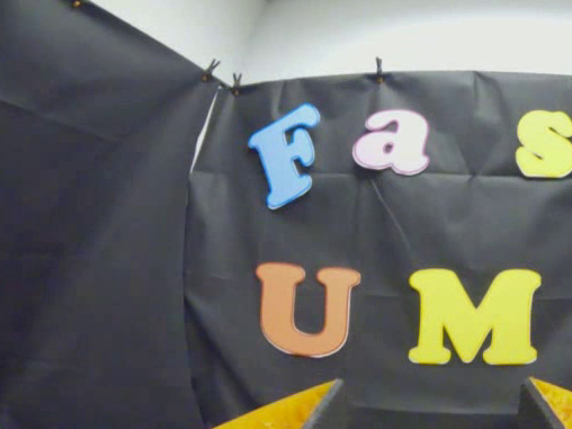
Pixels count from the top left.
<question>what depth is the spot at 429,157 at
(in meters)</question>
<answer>1.064 m</answer>
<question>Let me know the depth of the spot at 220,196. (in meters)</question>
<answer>1.302 m</answer>
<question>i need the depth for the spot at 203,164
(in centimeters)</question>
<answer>136.2 cm</answer>
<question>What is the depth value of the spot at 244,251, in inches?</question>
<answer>48.6 in</answer>
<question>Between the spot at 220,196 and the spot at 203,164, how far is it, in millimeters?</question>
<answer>172 mm</answer>
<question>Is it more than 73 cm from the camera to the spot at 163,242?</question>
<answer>yes</answer>
